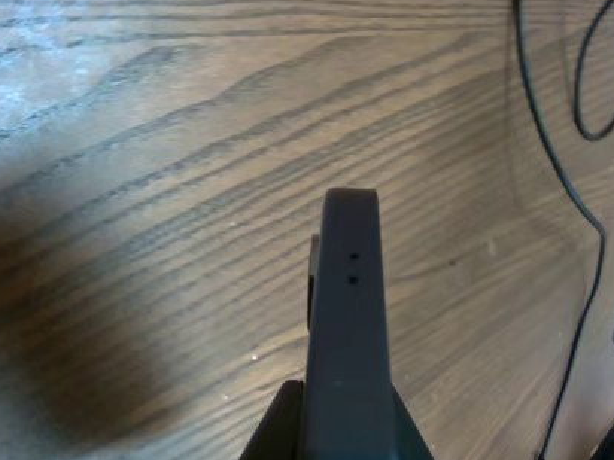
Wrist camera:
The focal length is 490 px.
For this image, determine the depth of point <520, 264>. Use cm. 35.3
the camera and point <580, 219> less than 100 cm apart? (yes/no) yes
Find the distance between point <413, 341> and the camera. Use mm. 278
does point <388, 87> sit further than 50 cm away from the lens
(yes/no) no
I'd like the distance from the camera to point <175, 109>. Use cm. 16.3
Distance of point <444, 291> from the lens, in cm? 29.1
